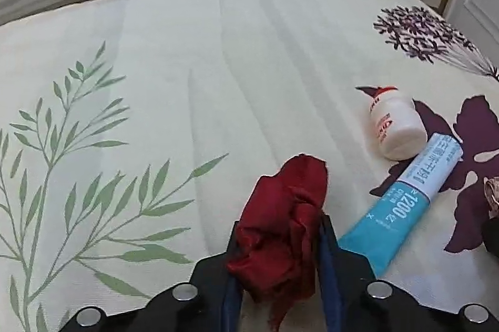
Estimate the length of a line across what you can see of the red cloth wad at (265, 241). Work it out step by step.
Actual size ~ 2.7 cm
Endpoints: (236, 238), (316, 247)
Size in pixels = sqrt((316 - 236)**2 + (247 - 238)**2) = 81 px
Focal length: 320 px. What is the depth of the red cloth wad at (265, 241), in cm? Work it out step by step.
Distance = focal length * actual size / size in pixels = 320 * 2.7 / 81 = 10.7 cm
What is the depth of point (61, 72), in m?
0.18
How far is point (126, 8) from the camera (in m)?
0.24
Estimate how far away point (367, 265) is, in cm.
8.9
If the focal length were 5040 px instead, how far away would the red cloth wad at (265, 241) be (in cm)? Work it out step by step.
Distance = focal length * actual size / size in pixels = 5040 * 2.7 / 81 = 168.0 cm
